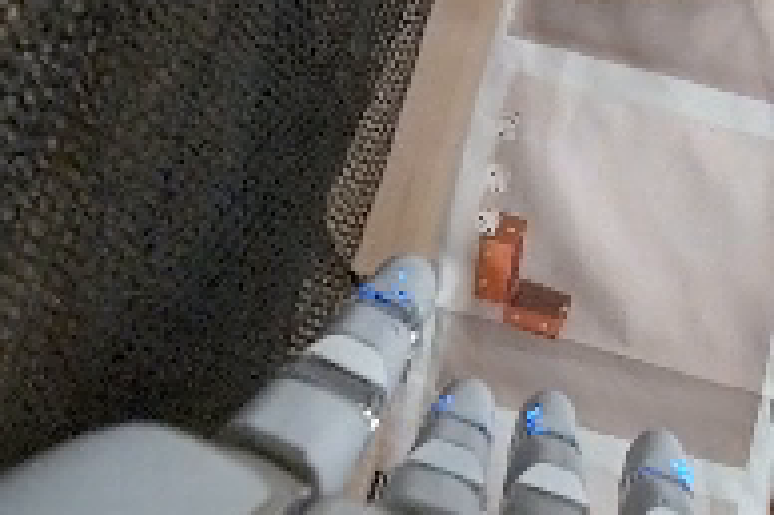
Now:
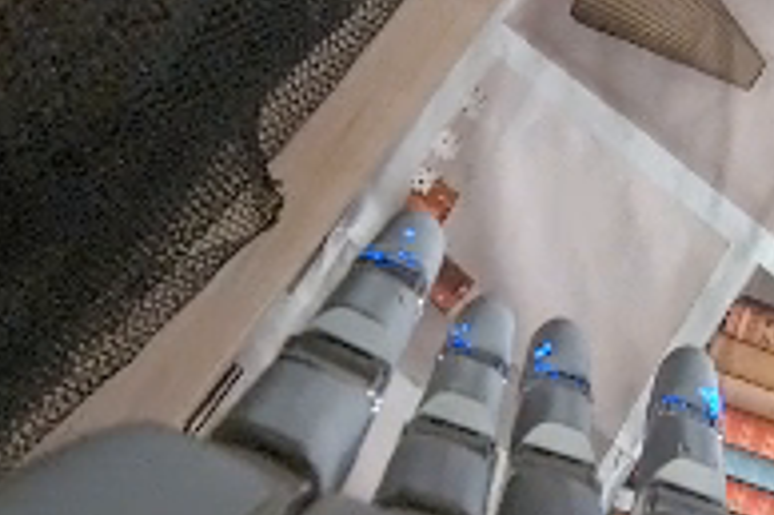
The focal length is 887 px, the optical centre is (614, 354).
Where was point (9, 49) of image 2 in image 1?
[86, 245]
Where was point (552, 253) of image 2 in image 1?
[634, 236]
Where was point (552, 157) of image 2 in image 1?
[600, 142]
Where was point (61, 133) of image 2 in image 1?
[160, 310]
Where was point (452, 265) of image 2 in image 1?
[544, 289]
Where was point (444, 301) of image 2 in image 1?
[542, 324]
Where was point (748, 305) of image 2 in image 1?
out of view
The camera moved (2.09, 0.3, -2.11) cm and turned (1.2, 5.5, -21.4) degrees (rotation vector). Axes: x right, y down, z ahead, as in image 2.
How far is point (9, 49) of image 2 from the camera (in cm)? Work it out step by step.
Same point in image 1: (86, 245)
Lens distortion: small, but non-square pixels can throw off triangulation
Estimated depth ≈ 18.7 cm
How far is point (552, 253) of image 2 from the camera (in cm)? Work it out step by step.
Same point in image 1: (634, 236)
Lens distortion: small, but non-square pixels can throw off triangulation
Estimated depth ≈ 52.3 cm
